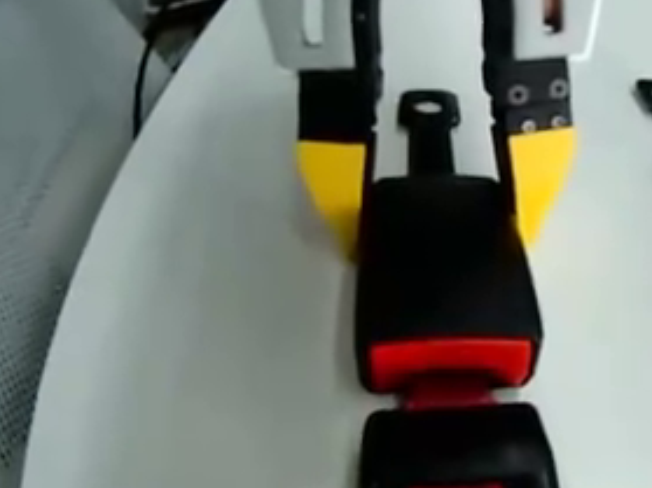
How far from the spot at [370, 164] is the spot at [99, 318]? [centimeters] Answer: 12 cm
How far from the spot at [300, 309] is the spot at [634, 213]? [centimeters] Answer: 13 cm
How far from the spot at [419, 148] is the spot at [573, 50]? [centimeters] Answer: 8 cm
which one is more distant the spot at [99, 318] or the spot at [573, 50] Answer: The spot at [99, 318]
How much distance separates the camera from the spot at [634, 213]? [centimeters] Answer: 17 cm
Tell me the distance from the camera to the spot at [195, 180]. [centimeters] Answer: 22 cm
